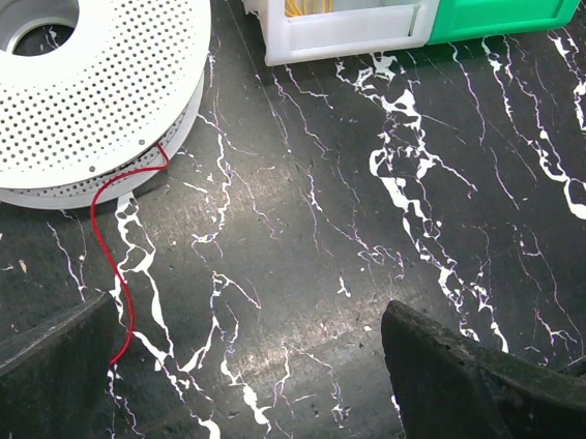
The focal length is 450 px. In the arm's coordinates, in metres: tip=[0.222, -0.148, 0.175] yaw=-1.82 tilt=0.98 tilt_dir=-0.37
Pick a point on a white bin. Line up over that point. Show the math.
White bin: pixel (369, 26)
Where the gripper would land: (206, 300)
Offset right in the image ≈ 0.103 m
Offset up in the image ≈ 0.183 m
Image right, in the arm's axes = (cos(yaw), sin(yaw)) = (cos(-1.82), sin(-1.82)) = (-0.247, -0.969)
Image up, in the arm's axes = (-sin(yaw), cos(yaw)) = (0.969, -0.247)
Move = offset right × image right + offset up × image up = 0.103 × (-0.247, -0.969) + 0.183 × (0.969, -0.247) = (0.152, -0.145) m
Target = tip + move = (0.222, -0.148) + (0.152, -0.145) = (0.374, -0.293) m
Distance to move = √(0.152² + (-0.145)²) = 0.210 m
Lined up already (within 0.02 m)? 0.210 ≥ 0.02, so no
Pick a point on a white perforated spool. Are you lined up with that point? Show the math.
White perforated spool: pixel (12, 121)
Where the gripper would land: (206, 300)
Offset right in the image ≈ -0.108 m
Offset up in the image ≈ 0.093 m
Image right, in the arm's axes = (cos(yaw), sin(yaw)) = (cos(-1.82), sin(-1.82)) = (-0.247, -0.969)
Image up, in the arm's axes = (-sin(yaw), cos(yaw)) = (0.969, -0.247)
Move = offset right × image right + offset up × image up = -0.108 × (-0.247, -0.969) + 0.093 × (0.969, -0.247) = (0.117, 0.082) m
Target = tip + move = (0.222, -0.148) + (0.117, 0.082) = (0.339, -0.066) m
Distance to move = √(0.117² + 0.082²) = 0.143 m
Lined up (within 0.02 m)? 0.143 ≥ 0.02, so no
